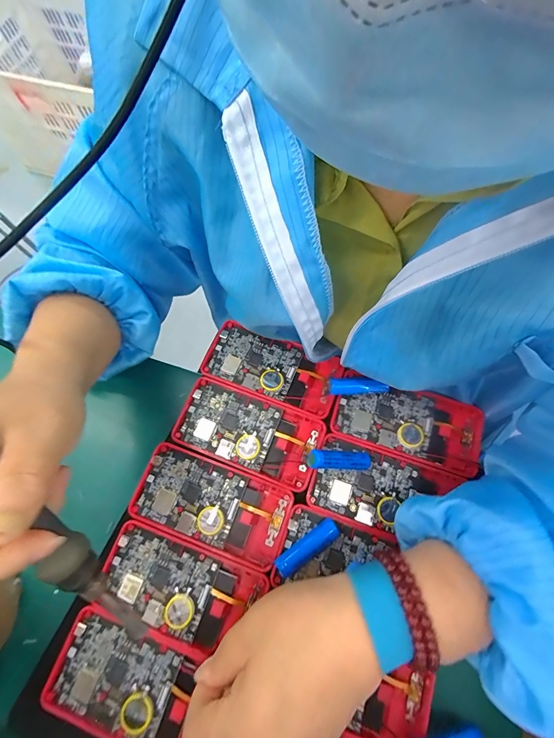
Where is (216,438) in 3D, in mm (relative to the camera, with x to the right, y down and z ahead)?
(-52, 60, 289)

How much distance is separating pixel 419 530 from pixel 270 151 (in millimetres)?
232

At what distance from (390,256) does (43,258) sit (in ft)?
0.812

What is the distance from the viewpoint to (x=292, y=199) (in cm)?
17.5

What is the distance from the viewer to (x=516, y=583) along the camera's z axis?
0.152 metres

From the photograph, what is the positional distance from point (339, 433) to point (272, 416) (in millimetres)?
59

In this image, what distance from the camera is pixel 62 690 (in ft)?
0.763

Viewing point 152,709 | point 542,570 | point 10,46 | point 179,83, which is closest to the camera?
point 542,570

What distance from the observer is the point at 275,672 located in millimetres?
162

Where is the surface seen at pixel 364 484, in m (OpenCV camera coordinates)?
(0.071, 0.095, 0.275)

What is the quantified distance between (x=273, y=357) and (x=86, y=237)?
182 millimetres

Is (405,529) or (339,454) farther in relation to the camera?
(339,454)

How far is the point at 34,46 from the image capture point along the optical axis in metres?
1.331

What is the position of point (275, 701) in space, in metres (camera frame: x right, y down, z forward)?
(-0.001, 0.154, 0.156)

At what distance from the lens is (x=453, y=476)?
27.4cm

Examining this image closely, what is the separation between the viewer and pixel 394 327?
225 mm

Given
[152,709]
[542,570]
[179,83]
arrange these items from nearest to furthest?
1. [542,570]
2. [179,83]
3. [152,709]

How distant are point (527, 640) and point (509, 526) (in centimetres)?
4.6

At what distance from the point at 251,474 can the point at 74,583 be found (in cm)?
14.1

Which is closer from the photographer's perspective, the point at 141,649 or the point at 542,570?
the point at 542,570

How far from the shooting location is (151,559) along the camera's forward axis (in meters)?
0.260

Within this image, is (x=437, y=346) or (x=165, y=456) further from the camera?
(x=165, y=456)

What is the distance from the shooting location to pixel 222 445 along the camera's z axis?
286 mm
